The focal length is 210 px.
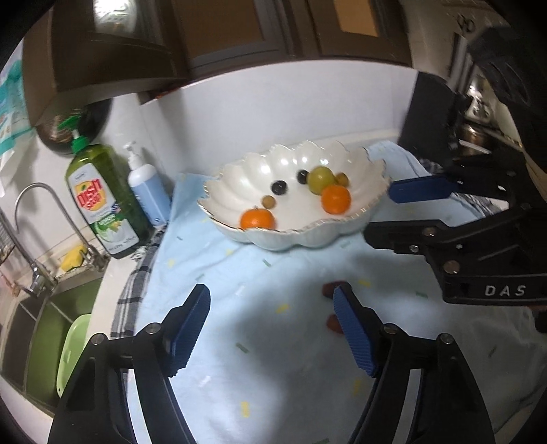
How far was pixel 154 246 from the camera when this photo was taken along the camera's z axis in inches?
12.97

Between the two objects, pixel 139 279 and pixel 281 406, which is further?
pixel 139 279

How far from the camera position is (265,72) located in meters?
0.33

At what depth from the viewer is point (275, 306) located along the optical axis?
0.21 metres

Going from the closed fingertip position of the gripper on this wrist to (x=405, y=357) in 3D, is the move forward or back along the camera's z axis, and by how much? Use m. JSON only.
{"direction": "back", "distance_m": 0.076}

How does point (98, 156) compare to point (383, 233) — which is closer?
point (383, 233)

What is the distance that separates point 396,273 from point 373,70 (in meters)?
0.48

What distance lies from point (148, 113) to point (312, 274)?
0.41 metres

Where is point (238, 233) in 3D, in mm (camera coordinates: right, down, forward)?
(-37, 1, 237)

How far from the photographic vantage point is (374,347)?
64 mm

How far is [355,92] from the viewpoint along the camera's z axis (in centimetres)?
38.5

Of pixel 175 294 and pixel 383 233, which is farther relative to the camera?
pixel 175 294

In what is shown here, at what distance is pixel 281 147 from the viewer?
0.41 metres

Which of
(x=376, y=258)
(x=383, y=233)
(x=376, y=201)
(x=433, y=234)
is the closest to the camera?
(x=433, y=234)

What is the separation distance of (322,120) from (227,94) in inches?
8.52

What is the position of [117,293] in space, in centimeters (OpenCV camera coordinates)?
(-25.7, 10.2, 27.3)

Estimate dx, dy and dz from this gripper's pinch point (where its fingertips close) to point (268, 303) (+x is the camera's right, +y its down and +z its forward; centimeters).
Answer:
(-0.2, 4.2, 8.8)

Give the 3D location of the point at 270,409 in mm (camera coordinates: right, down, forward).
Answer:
(0, 149, 131)

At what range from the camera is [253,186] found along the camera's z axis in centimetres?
39.9

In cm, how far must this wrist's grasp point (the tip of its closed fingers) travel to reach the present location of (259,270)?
12.7

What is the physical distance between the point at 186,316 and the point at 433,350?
0.11 metres

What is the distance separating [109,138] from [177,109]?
6.34 inches

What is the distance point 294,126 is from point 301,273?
327 millimetres

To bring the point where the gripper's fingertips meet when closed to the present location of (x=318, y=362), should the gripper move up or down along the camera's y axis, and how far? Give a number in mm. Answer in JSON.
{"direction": "down", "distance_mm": 81}

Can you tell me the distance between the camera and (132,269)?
312 millimetres

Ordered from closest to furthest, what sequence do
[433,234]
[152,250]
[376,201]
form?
[433,234] → [376,201] → [152,250]

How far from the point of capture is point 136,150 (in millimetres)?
346
